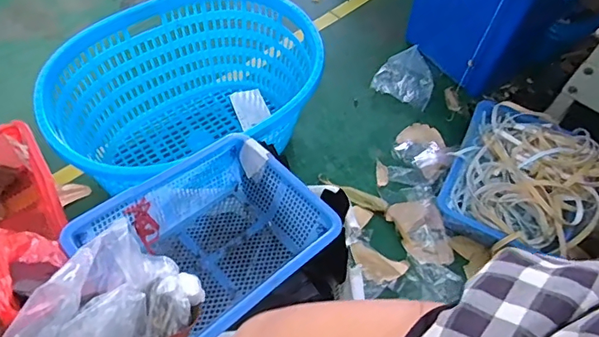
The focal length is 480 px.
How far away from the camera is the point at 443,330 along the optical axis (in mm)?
175

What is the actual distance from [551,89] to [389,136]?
56.4 cm

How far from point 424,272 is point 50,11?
4.597 feet

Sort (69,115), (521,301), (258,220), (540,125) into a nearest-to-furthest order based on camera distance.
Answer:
(521,301) < (258,220) < (69,115) < (540,125)

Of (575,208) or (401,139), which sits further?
(401,139)

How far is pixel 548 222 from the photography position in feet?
3.513

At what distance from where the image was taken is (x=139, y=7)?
3.709 feet

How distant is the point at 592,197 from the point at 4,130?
4.553ft

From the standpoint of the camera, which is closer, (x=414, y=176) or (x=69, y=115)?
(x=69, y=115)

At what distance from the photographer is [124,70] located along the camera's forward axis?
119.6 cm

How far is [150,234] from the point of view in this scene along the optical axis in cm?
88.1

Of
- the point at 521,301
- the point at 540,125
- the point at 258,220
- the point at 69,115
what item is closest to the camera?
the point at 521,301

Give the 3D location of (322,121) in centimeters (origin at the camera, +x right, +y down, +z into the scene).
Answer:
(6.3, -13.2, 135.0)

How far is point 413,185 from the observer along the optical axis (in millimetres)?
1260

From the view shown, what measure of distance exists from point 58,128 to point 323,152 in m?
0.653

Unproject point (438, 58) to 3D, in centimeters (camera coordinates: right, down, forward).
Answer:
(41.5, -33.2, 144.8)

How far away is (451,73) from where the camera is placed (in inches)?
57.15

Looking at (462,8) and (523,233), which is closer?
(523,233)

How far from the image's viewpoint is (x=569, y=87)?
49.30 inches

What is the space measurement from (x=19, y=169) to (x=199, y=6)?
609 mm

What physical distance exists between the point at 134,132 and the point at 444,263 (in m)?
0.867

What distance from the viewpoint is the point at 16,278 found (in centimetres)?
61.2

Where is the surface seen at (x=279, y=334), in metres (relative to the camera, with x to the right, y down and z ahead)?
(-0.011, 0.088, 0.254)
